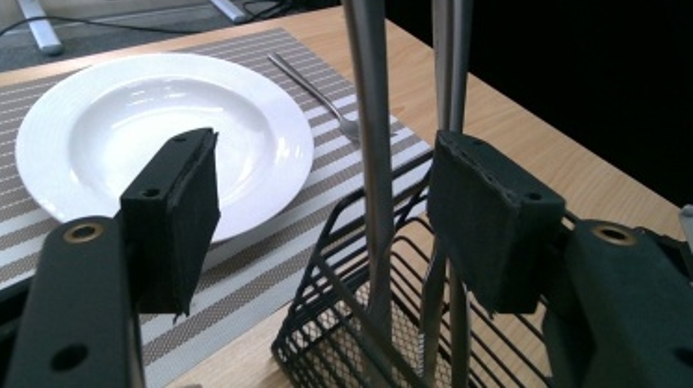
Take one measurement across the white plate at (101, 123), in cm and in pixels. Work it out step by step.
Actual size ≈ 20.7 cm
Edge pixels: (22, 125), (311, 160)
Apparent size = √((311 - 22)² + (160 - 125)²) = 291 px
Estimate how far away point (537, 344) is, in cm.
27.6
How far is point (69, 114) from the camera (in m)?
0.30
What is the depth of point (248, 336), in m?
0.24
